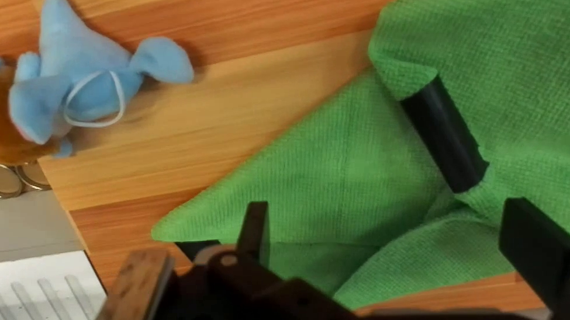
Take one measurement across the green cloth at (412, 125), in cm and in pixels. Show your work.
Real span ~ 13.8 cm
Endpoints: (396, 1), (433, 287)
Apparent span = sqrt((433 - 396)**2 + (287 - 1)**2) = 288 px
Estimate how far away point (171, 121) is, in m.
0.222
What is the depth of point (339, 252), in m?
0.232
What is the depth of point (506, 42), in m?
0.172
